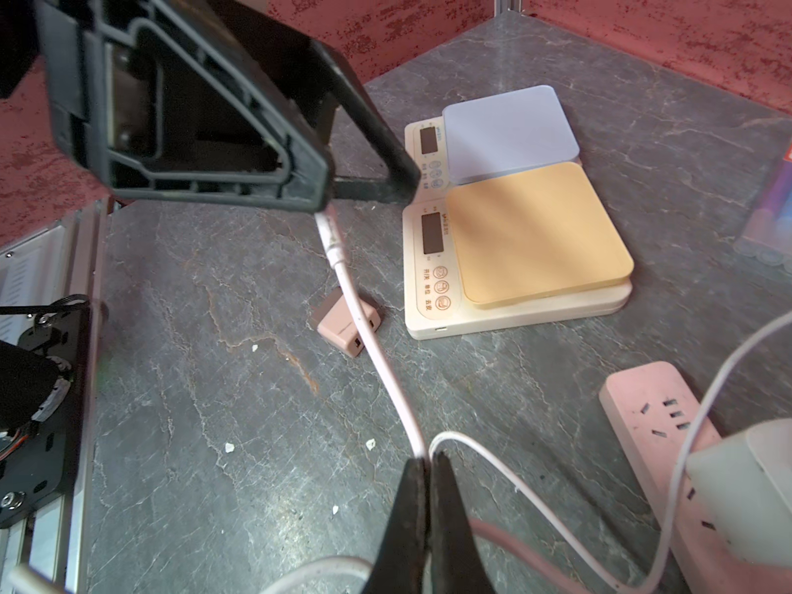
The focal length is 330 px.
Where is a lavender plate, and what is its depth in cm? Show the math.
Location: (511, 129)
Edge pixels: (446, 146), (568, 121)
Size in pixels = sqrt((568 - 446)^2 + (146 - 121)^2) = 125 px
Actual size: about 12.5 cm
Depth = focal length * actual size / size in pixels = 330 * 12.5 / 125 = 33.0 cm
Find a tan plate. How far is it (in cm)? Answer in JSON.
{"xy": [531, 237], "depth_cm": 27.1}
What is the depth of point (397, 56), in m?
0.58
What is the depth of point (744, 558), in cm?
15.2
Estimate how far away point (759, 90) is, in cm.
37.0
